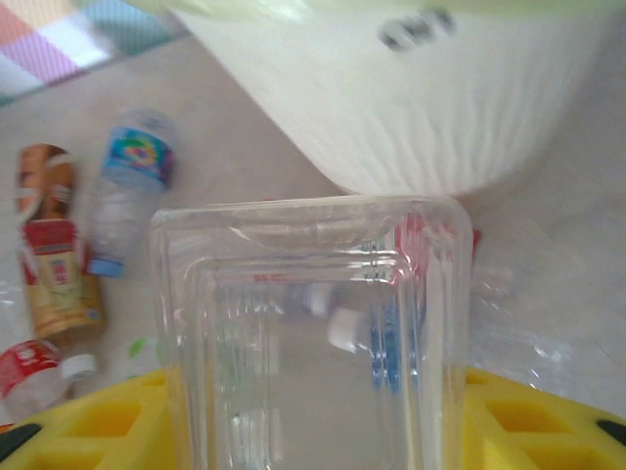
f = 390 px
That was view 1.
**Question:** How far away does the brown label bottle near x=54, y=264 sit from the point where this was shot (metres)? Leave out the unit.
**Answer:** 0.414

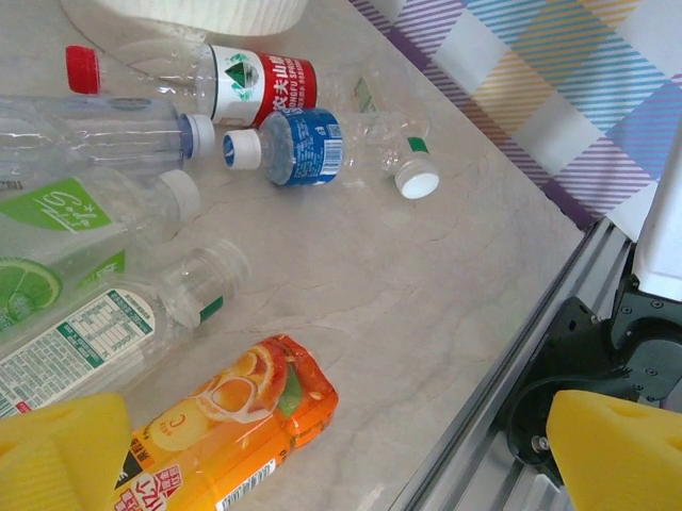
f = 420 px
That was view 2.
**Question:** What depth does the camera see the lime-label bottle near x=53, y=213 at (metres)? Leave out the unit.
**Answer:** 0.217

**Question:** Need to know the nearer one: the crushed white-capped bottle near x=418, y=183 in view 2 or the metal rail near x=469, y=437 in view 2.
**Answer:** metal rail

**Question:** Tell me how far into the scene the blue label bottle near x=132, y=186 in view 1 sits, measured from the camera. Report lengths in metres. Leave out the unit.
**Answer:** 0.422

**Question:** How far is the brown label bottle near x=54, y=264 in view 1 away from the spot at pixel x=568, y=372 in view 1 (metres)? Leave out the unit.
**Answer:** 0.488

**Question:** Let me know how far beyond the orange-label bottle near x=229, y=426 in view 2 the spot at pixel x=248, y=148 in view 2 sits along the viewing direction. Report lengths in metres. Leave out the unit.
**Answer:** 0.123

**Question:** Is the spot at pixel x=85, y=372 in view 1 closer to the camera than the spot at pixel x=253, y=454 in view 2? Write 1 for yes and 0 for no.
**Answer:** 0

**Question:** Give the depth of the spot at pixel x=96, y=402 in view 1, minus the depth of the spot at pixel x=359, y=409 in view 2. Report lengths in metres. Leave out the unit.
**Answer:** -0.222

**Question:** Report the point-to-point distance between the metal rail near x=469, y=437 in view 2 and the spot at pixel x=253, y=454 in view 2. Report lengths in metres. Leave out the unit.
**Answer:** 0.190

